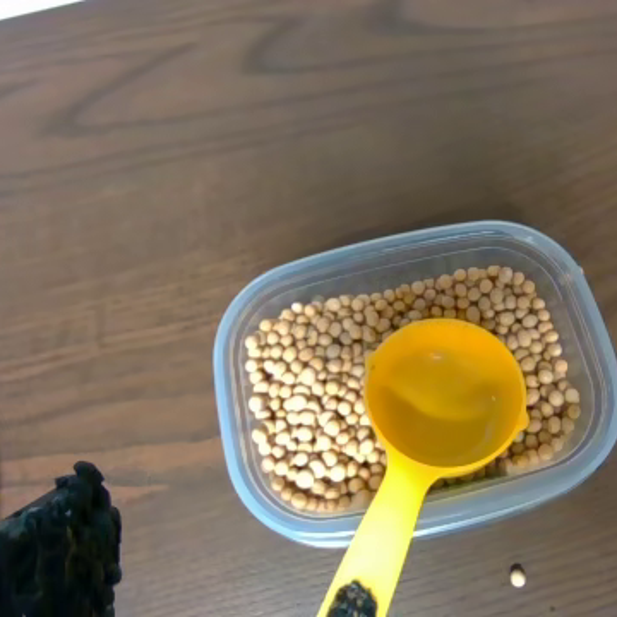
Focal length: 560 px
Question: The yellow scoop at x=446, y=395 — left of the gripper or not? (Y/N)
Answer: N

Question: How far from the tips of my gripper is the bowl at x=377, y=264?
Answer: 16.2 cm

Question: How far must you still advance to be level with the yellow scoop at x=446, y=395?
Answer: 12.5 cm

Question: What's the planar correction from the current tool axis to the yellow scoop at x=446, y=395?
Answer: 3.1 cm to the right, then 5.9 cm down

